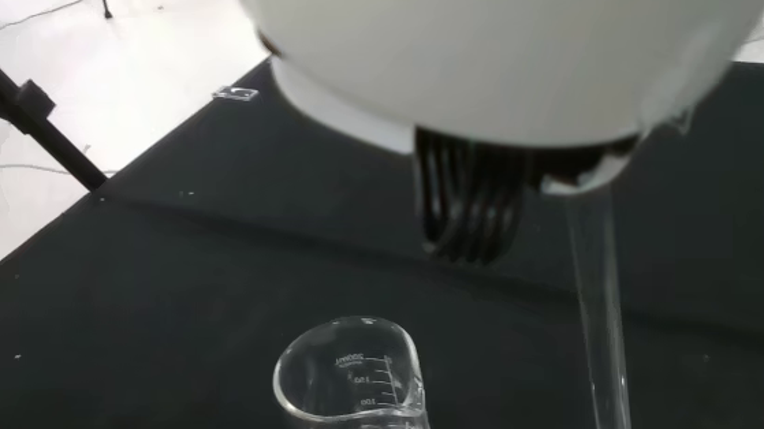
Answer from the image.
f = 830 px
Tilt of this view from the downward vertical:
55 deg
